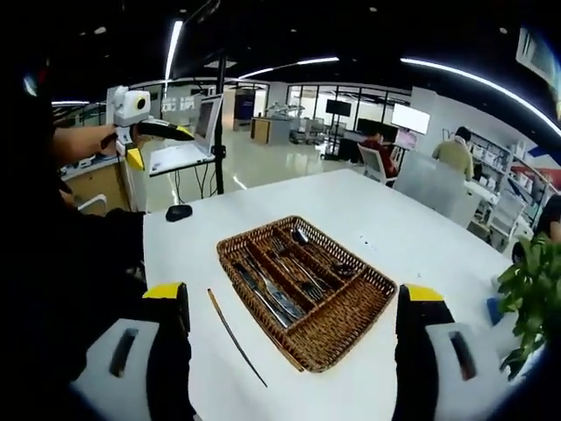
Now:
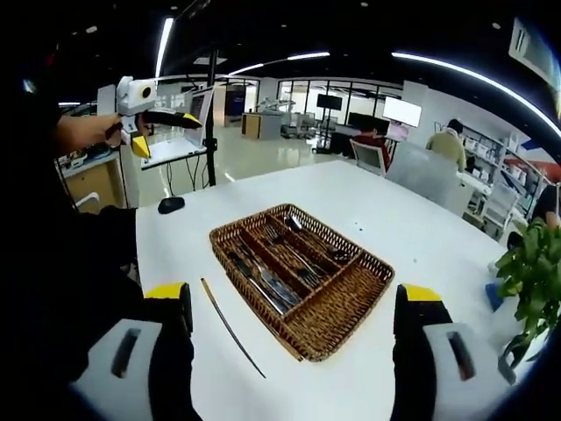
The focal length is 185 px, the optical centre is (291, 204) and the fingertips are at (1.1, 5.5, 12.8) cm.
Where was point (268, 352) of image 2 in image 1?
[271, 363]
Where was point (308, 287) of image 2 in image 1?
[312, 301]
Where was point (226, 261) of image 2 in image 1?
[233, 274]
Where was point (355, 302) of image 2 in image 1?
[357, 316]
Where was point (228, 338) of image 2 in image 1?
[232, 347]
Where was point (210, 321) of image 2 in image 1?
[215, 330]
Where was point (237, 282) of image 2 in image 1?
[242, 295]
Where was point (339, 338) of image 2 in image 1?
[340, 350]
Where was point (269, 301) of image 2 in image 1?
[274, 314]
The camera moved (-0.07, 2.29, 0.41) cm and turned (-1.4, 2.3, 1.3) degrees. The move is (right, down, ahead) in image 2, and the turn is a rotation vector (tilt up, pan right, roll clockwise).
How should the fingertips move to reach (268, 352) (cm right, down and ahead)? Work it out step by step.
Same point in image 1: (271, 363)
Lens distortion: too large to triangulate
Depth by eye ~ 22.4 cm
Right of the camera ~ -3.8 cm
Down from the camera ~ 23.9 cm
Offset = (right, down, depth) - fingertips = (-3.8, 23.9, 22.4) - (1.1, 5.5, 12.8) = (-4.9, 18.4, 9.6) cm
Between the fingers? no
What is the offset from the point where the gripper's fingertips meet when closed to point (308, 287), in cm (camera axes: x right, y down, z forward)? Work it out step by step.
Same point in image 1: (312, 301)
Lens distortion: small
Corrected for the turn = (312, 301) rotated by (1.4, -2.3, -1.3) degrees = (306, 295)
Parallax in y = 295 - 287 = 8 px, too small to triangulate
Depth by eye ~ 30.3 cm
Right of the camera ~ 3.0 cm
Down from the camera ~ 14.7 cm
Offset = (right, down, depth) - fingertips = (3.0, 14.7, 30.3) - (1.1, 5.5, 12.8) = (1.9, 9.2, 17.5) cm
Between the fingers? no
